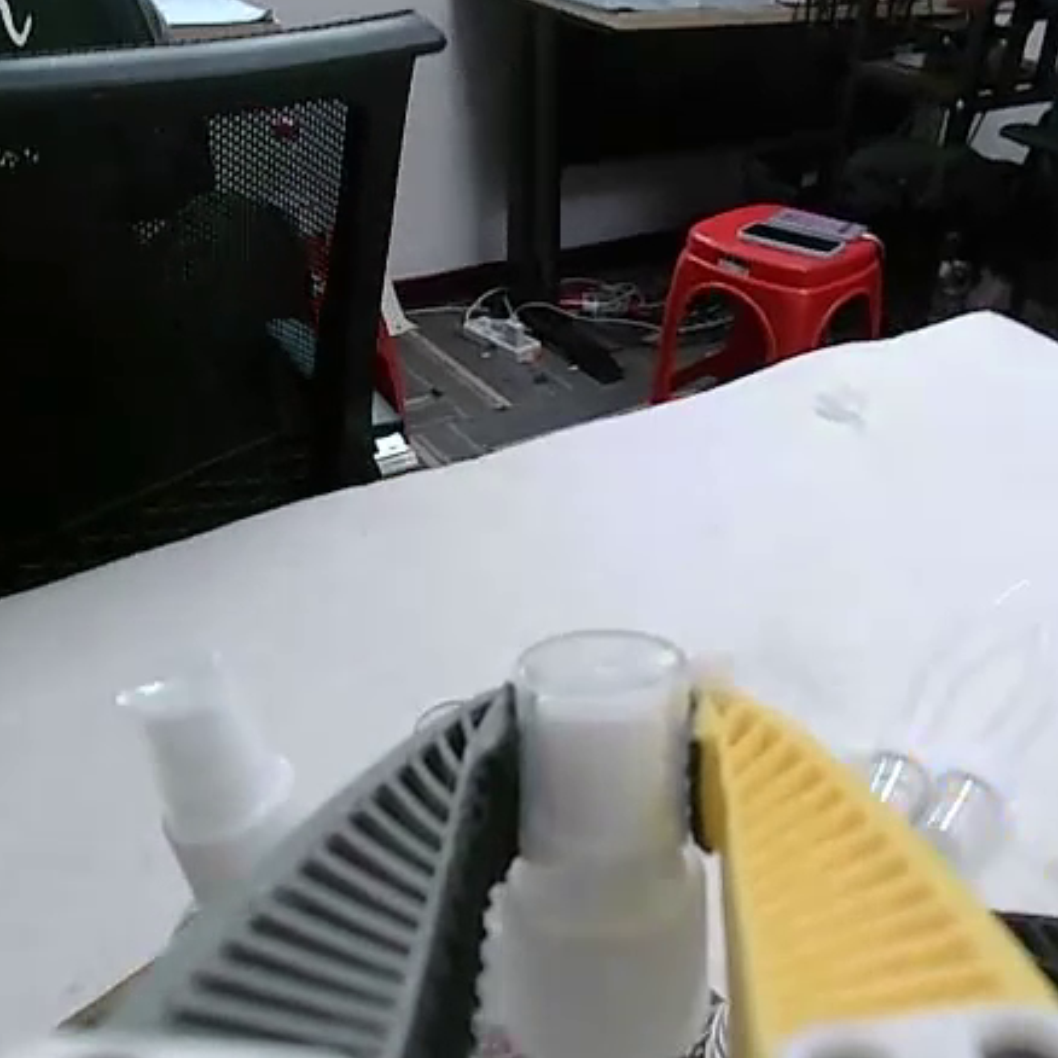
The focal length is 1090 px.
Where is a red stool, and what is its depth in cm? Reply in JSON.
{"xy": [786, 293], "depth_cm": 169.6}
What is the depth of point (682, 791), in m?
0.117
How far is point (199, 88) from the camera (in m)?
0.486
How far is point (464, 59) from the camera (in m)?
2.325
